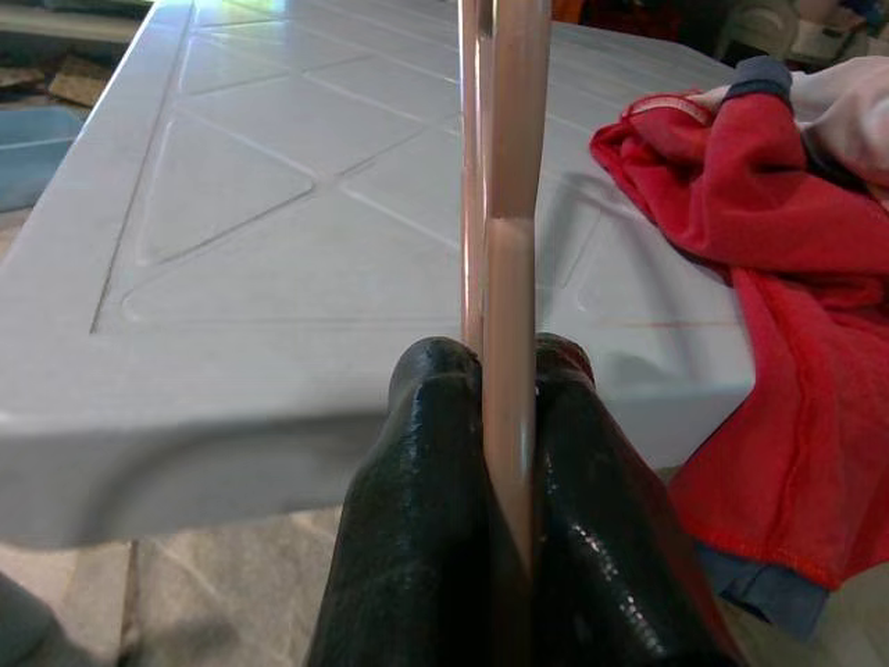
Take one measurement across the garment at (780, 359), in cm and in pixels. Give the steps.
Physical size ≈ 19.7 cm
Edge pixels: (721, 103), (833, 588)
Size in the image = √((833 − 721)² + (588 − 103)²) = 498 px
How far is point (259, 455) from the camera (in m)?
0.138
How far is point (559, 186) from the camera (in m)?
0.304
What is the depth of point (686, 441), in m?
0.203
